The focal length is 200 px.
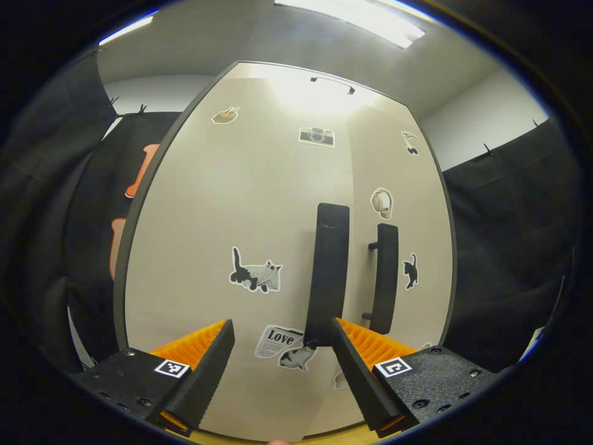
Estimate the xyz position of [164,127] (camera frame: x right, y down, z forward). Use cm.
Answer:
(-59.7, -50.8, 65.9)

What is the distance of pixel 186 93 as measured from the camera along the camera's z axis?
0.919 metres

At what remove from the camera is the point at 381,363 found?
7.3 centimetres

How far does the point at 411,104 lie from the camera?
1.311 metres

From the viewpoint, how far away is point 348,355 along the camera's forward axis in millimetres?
94

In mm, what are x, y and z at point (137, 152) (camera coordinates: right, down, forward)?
(-657, -341, 577)

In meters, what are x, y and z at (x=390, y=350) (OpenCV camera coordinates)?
(0.059, 0.088, 0.086)

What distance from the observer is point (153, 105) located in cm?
80.3

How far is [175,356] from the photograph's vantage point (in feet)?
0.231

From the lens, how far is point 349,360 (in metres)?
0.088

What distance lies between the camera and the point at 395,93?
1.270 meters

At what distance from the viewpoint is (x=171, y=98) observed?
0.867 metres
